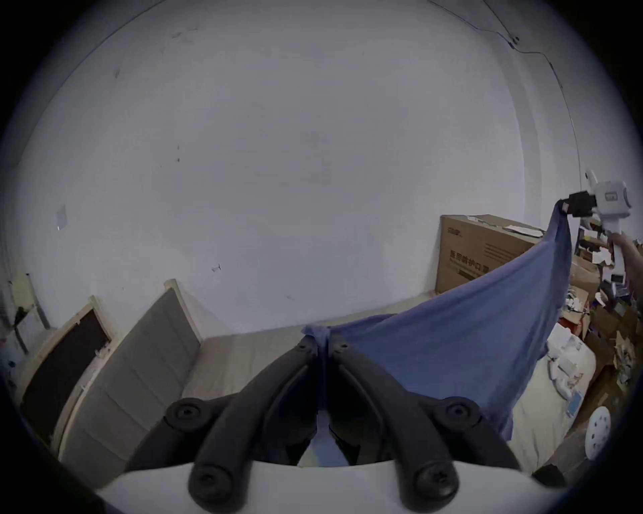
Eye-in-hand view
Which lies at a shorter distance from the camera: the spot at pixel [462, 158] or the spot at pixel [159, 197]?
The spot at pixel [159, 197]

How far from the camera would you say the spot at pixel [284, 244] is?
Approximately 853 mm

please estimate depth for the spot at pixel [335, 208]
Approximately 846 mm

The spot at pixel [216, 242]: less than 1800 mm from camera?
Yes

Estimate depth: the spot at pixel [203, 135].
Approximately 617 mm

